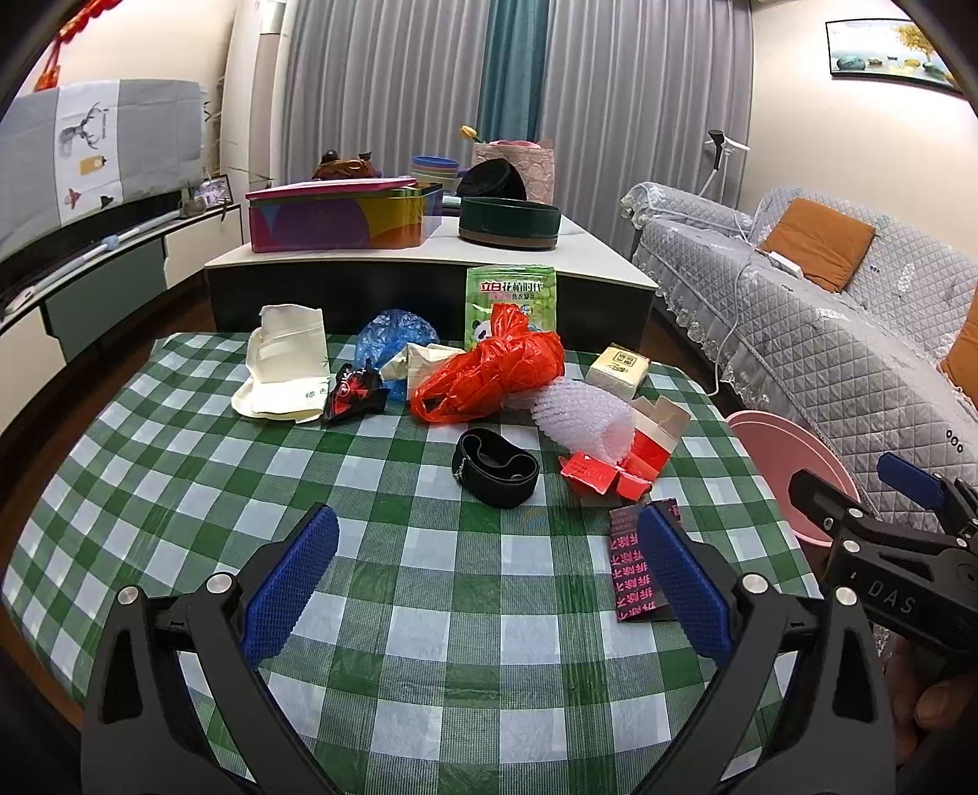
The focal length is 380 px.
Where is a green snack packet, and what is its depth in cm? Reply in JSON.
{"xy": [524, 285], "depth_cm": 38.9}
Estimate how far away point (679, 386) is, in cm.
41.3
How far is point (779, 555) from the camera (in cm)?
21.4
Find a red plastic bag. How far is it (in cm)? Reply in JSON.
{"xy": [518, 360], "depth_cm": 29.6}
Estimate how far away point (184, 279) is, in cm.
111.5
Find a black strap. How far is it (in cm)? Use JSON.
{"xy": [500, 473], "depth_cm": 25.6}
